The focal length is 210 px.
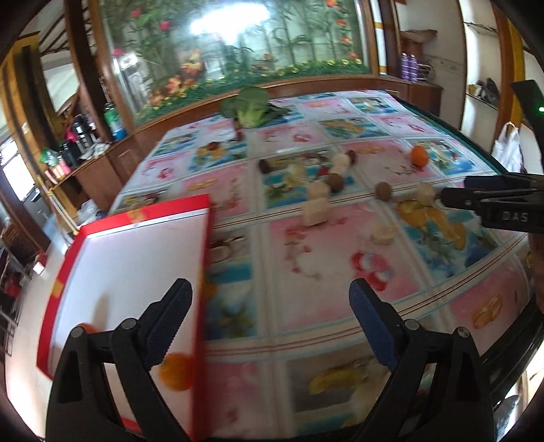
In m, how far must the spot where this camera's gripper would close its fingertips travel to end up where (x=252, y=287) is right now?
0.060

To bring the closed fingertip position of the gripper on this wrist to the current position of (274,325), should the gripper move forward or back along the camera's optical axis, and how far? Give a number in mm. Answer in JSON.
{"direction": "forward", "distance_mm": 24}

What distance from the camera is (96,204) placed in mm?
1295

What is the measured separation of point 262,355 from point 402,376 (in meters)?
0.120

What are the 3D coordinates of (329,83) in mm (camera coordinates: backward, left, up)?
(-1096, -390, 916)

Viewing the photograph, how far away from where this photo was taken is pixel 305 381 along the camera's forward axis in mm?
116

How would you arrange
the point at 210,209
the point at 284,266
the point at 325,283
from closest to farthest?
the point at 325,283, the point at 284,266, the point at 210,209

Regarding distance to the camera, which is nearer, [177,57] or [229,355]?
[229,355]

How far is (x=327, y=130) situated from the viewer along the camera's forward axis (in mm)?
390

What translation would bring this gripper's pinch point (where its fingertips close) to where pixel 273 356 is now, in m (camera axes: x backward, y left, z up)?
(-0.005, -0.003, -0.065)

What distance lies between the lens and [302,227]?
0.733 ft

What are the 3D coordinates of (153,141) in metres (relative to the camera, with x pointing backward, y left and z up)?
(-1.216, 0.807, 0.577)

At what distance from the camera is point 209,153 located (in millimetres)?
412

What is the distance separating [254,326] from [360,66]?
5.379 feet

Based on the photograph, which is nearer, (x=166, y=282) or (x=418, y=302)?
(x=418, y=302)

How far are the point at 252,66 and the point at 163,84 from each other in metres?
0.596

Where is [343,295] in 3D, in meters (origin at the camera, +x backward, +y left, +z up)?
(-0.160, -0.062, -0.060)

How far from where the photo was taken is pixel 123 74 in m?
0.882

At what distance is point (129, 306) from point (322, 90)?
144.5 centimetres

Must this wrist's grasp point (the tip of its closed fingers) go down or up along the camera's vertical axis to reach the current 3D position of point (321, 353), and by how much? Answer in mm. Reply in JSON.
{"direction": "down", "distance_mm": 61}

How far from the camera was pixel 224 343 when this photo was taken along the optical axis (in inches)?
5.87

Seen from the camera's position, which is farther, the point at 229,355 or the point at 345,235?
the point at 345,235

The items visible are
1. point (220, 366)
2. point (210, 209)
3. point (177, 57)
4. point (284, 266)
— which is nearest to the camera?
point (220, 366)

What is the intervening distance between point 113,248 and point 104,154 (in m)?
1.297

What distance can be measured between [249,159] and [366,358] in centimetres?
33.1

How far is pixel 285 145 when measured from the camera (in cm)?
36.8

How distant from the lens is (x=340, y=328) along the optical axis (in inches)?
5.56
